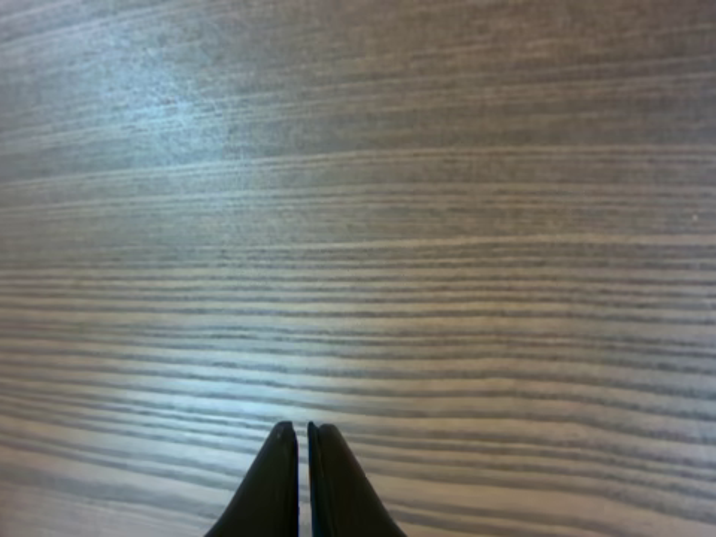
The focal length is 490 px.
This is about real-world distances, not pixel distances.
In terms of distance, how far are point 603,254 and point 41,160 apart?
9.82 inches

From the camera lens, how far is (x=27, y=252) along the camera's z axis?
24.0cm

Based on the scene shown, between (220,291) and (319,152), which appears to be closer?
(319,152)

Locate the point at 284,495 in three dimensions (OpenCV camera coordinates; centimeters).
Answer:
(-1.0, 3.0, 6.4)

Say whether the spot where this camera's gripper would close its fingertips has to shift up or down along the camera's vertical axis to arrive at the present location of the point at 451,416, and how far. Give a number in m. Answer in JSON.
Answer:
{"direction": "down", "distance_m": 0.026}

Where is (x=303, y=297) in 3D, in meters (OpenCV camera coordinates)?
(-0.024, 0.012, 0.205)

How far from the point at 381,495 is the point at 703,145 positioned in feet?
0.594

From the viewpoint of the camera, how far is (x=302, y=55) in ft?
0.593

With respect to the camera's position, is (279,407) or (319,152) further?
(279,407)

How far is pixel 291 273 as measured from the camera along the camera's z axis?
0.669ft

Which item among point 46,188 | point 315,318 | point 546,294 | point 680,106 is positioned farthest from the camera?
point 46,188

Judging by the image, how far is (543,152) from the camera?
0.169m

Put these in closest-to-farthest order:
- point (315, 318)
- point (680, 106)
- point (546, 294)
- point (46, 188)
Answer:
1. point (680, 106)
2. point (546, 294)
3. point (315, 318)
4. point (46, 188)

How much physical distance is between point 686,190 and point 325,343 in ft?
0.455

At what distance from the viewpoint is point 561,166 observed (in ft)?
0.555

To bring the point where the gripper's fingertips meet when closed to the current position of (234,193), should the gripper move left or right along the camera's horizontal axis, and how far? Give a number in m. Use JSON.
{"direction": "left", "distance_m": 0.043}

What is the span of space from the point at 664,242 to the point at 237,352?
0.172 m

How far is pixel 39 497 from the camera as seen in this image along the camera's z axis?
288mm

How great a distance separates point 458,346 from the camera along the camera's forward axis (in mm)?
194

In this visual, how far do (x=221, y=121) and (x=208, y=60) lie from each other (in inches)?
0.96

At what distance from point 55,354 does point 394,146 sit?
21.5 centimetres

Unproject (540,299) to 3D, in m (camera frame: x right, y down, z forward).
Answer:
(0.065, 0.011, 0.182)

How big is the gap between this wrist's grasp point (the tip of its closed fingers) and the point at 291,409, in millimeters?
132

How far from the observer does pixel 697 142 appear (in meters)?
0.158

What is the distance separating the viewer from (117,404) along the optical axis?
249 millimetres

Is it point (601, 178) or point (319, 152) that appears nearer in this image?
point (601, 178)

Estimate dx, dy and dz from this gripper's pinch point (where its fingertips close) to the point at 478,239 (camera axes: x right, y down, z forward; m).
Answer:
(0.052, -0.045, 0.087)
